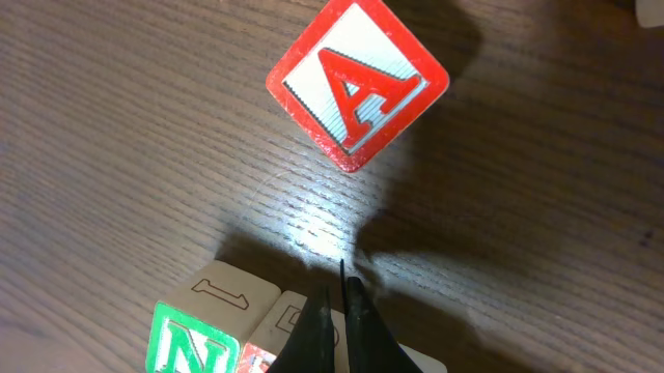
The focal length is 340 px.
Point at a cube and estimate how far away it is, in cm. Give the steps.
Position in the image: (211, 314)
Edge pixels: (163, 299), (242, 347)
Apparent size = sqrt((242 - 163)^2 + (347 - 299)^2) = 92 px
True size: about 2.8 cm
Depth = focal length * true size / apparent size = 340 * 2.8 / 92 = 10.3 cm
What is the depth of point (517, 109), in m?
0.091
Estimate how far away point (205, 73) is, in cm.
11.3
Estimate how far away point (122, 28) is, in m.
0.118
